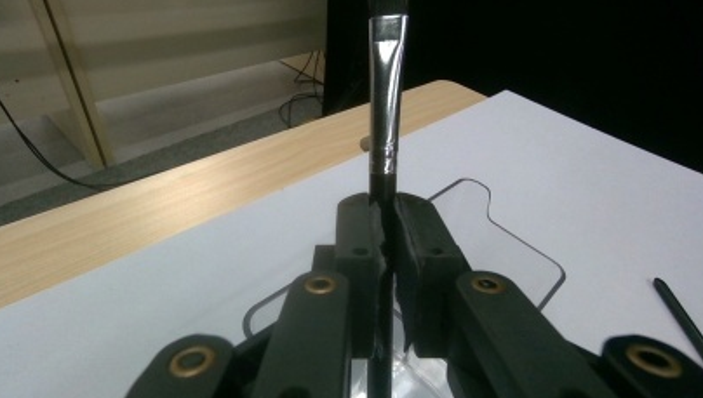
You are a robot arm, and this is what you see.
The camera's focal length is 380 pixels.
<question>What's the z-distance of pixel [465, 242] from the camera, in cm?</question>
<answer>19.4 cm from the camera.</answer>
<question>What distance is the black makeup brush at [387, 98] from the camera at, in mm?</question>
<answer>Close to 95 mm.</answer>
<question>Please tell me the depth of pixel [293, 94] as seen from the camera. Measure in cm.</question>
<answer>Its depth is about 192.0 cm.</answer>
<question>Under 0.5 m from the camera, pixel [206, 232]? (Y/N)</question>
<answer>Y.</answer>
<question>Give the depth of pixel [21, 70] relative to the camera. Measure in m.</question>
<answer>Looks like 0.985 m.</answer>
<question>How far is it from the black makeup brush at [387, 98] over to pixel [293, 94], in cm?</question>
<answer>Just about 191.8 cm.</answer>
